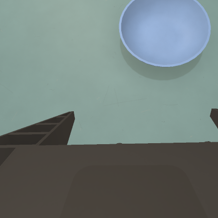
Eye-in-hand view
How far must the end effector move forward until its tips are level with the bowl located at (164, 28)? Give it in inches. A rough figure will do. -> 7 inches
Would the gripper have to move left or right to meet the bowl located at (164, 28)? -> right
